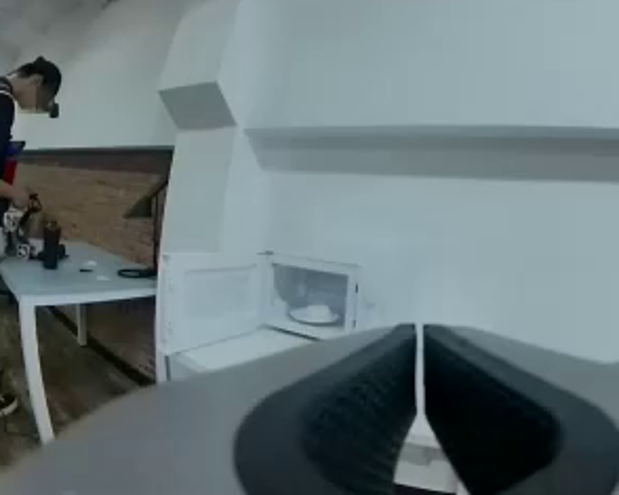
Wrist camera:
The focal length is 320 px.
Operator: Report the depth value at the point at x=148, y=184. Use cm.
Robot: I'd estimate 201.6cm.
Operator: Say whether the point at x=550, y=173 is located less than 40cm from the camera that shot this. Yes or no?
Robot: No
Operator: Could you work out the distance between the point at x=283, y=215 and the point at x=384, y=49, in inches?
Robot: About 31.8in, straight-line.
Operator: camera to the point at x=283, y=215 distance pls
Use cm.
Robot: Around 142.4cm.
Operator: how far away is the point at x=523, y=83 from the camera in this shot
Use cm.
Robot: The depth is 74.6cm.
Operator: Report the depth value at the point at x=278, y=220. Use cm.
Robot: Estimated at 143.6cm.
